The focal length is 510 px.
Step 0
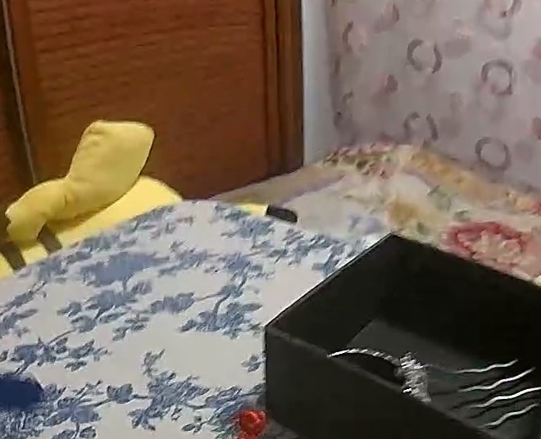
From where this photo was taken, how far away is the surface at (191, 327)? 12.4 inches
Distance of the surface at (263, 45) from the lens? 51.3 inches
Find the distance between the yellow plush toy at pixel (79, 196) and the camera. 25.4 inches
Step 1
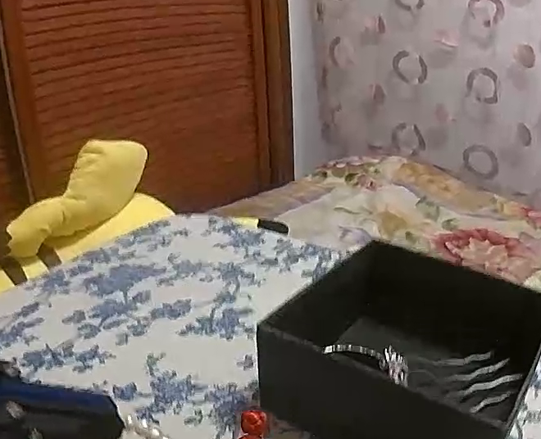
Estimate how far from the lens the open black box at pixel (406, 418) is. 7.9 inches
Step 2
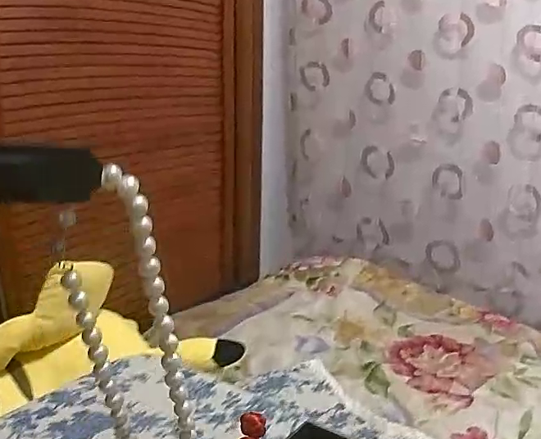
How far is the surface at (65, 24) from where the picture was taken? 35.9 inches
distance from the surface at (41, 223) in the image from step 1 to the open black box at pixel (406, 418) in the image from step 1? 22.2 inches
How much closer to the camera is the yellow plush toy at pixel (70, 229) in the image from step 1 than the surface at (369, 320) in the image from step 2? 23.9 inches
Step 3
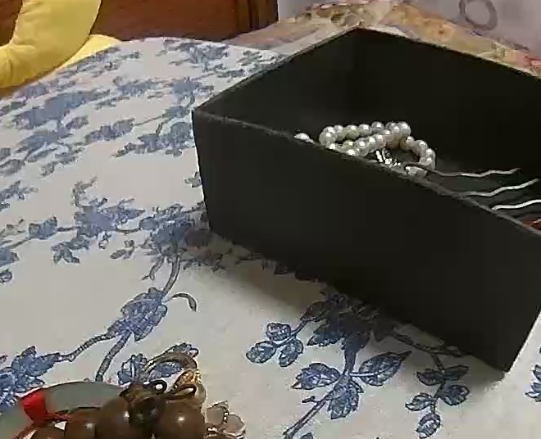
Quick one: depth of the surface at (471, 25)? 72.8 inches
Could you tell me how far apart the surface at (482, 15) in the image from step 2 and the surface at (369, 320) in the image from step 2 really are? 54.6 inches
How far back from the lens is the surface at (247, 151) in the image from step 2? 61.1 inches
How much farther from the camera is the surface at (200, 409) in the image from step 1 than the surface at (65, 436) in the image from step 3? 5.4 inches
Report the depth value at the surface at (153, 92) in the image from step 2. 45.3 inches
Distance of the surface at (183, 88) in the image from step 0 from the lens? 43.9 inches
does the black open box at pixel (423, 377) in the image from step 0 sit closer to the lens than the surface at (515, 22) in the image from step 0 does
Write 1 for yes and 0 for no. 1
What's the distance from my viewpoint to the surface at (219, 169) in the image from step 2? 55.0 inches
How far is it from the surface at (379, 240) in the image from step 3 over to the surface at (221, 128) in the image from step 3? 2.5 inches
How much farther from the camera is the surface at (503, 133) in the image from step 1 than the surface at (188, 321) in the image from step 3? 68.8 inches
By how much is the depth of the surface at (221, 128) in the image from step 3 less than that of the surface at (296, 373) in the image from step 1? 2.5 inches
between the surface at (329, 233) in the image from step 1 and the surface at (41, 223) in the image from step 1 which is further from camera The surface at (329, 233) in the image from step 1
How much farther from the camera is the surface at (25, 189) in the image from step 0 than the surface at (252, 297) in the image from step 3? 27.9 inches
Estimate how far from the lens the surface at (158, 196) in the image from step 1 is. 45.6 inches
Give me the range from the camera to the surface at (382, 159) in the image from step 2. 86.1 inches
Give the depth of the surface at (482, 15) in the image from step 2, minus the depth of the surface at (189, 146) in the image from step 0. 25.5 inches
